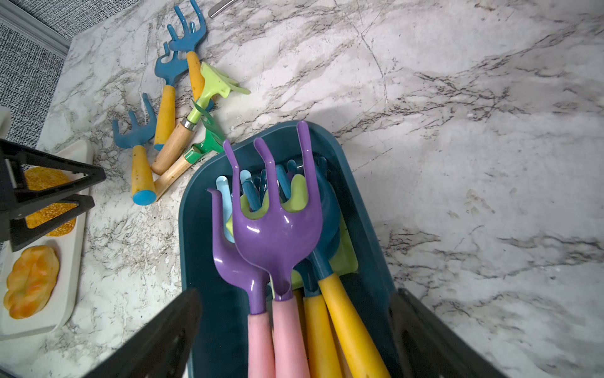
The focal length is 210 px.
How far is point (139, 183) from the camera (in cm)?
28.1
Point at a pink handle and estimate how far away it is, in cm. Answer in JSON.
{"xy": [290, 355], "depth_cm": 13.9}
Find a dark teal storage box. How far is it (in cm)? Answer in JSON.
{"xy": [219, 352], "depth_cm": 18.9}
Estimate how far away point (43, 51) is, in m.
0.602
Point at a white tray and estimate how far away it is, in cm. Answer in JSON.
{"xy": [51, 318], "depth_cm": 33.8}
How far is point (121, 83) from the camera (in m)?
0.445
